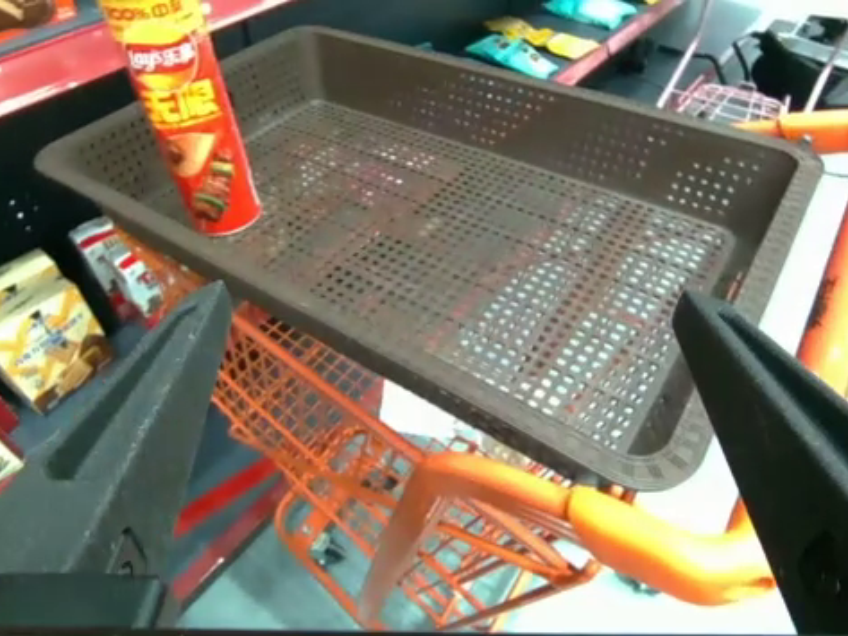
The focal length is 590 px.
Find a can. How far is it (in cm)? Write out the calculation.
Pixel: (185, 117)
Opposite edges: (151, 123), (226, 93)
Span in pixels = sqrt((226 - 151)^2 + (123 - 93)^2) = 81 px
True span: about 6.0 cm
Distance from the camera = focal length * true span / span in pixels = 590 * 6.0 / 81 = 43.7 cm
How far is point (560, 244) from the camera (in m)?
0.498
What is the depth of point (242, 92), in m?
0.611
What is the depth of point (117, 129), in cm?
51.4
